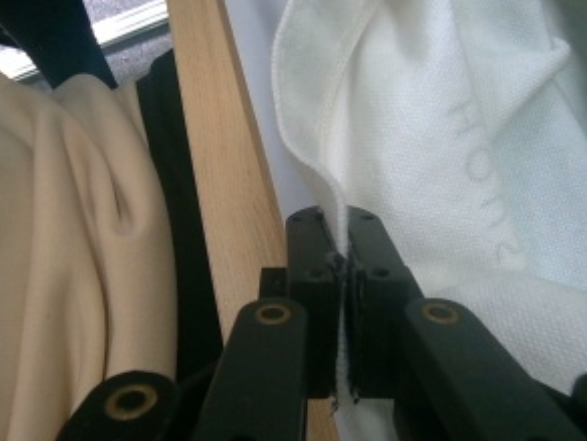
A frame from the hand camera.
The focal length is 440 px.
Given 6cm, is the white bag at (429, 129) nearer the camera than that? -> no
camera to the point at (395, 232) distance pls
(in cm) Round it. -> roughly 12cm
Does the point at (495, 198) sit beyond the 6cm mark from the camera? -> yes
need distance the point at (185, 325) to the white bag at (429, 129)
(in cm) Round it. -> roughly 16cm
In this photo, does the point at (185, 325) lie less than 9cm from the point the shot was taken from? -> no
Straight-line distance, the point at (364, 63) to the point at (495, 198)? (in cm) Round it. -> roughly 7cm
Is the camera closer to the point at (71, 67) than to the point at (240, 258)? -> no
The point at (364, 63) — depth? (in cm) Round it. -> roughly 15cm
